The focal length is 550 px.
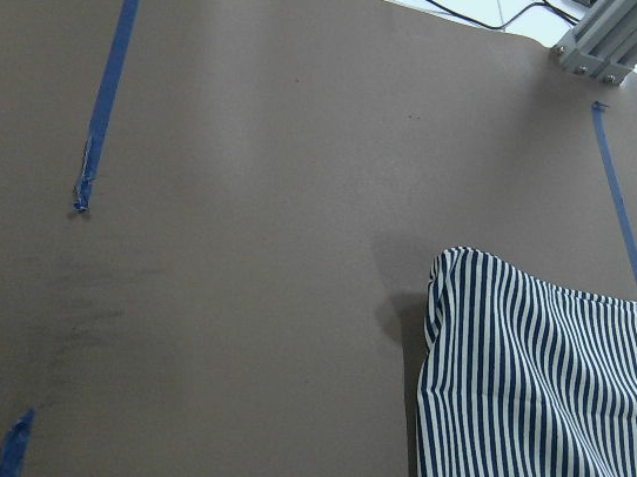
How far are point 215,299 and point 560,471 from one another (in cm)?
22.4

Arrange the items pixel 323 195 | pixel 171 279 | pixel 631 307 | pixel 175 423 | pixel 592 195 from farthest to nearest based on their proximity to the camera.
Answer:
pixel 592 195 → pixel 631 307 → pixel 323 195 → pixel 171 279 → pixel 175 423

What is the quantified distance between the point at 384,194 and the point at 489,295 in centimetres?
9.9

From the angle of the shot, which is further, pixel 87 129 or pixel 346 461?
pixel 87 129

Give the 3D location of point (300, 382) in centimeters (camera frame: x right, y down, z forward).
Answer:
(-1.0, 7.9, 29.9)

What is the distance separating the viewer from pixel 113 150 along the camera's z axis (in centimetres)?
33.2

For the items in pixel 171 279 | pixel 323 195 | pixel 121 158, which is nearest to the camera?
pixel 171 279

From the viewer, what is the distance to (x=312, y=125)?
388mm

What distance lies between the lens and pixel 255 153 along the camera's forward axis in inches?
14.26

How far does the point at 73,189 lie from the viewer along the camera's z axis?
31.3cm

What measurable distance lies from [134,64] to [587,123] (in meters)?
0.379

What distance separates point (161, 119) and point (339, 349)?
0.183 meters

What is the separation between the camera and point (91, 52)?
361 mm

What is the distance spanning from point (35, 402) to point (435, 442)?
207mm

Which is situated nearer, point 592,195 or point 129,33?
point 129,33

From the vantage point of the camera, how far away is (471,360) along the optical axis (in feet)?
1.072

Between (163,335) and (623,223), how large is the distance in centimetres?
36.6

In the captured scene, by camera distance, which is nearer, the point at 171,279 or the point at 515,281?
the point at 171,279

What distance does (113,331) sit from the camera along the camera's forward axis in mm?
283

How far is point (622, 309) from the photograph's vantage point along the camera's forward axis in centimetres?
38.5

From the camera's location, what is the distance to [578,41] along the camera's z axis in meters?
0.485

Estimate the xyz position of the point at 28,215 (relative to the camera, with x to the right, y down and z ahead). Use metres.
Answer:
(-0.156, -0.012, 0.299)

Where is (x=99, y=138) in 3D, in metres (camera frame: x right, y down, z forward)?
(-0.131, -0.060, 0.333)
